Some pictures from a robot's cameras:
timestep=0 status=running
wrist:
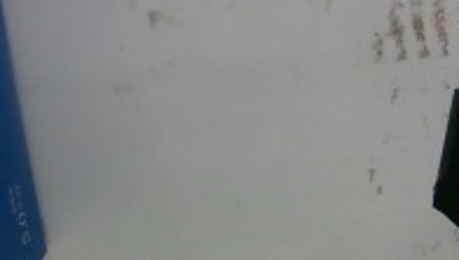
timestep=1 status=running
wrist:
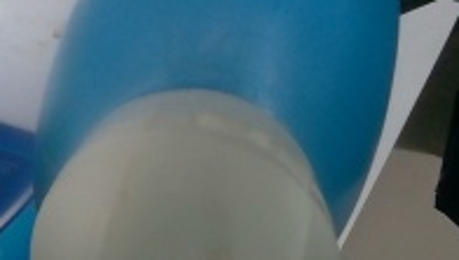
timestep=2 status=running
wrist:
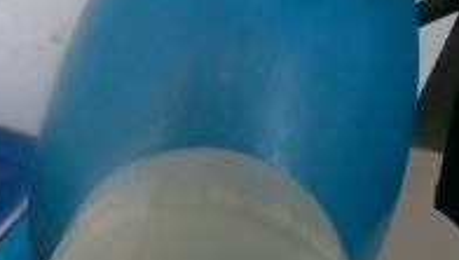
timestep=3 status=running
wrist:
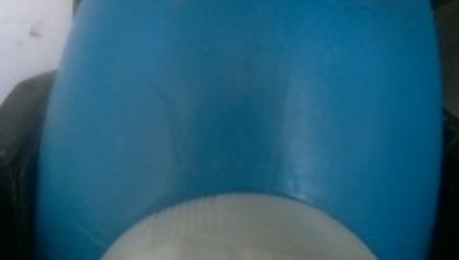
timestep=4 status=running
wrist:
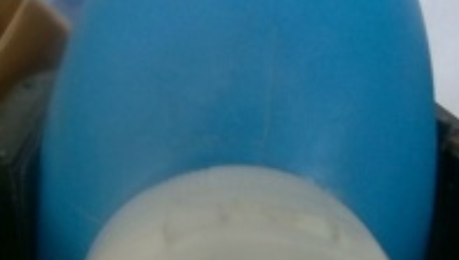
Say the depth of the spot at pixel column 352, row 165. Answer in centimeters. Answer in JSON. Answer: {"answer_cm": 7.0}
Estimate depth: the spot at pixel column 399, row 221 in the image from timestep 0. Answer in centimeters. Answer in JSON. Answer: {"answer_cm": 30.0}
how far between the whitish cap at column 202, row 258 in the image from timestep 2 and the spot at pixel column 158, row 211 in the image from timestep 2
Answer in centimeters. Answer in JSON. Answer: {"answer_cm": 0.5}
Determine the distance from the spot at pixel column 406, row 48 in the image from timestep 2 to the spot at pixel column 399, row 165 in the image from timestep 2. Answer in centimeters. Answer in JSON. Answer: {"answer_cm": 1.5}
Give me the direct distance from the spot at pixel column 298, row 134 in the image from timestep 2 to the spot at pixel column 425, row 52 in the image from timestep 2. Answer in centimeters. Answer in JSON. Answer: {"answer_cm": 34.5}
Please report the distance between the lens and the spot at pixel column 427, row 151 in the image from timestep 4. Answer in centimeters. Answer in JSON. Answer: {"answer_cm": 7.9}
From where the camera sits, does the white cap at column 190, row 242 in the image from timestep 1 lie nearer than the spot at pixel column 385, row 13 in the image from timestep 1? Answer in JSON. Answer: {"answer": true}
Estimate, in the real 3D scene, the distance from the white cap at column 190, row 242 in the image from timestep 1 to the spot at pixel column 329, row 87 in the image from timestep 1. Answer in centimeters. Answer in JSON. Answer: {"answer_cm": 3.0}
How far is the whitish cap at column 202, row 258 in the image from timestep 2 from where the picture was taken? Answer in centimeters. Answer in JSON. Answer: {"answer_cm": 3.8}
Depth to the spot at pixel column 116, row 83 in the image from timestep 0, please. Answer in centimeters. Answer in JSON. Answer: {"answer_cm": 26.5}
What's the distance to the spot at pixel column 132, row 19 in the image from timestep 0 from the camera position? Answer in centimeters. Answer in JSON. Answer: {"answer_cm": 25.7}
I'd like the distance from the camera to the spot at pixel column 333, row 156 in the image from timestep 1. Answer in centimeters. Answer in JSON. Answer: {"answer_cm": 6.4}
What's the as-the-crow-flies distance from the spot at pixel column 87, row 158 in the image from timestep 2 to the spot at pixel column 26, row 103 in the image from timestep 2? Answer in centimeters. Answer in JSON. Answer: {"answer_cm": 33.4}
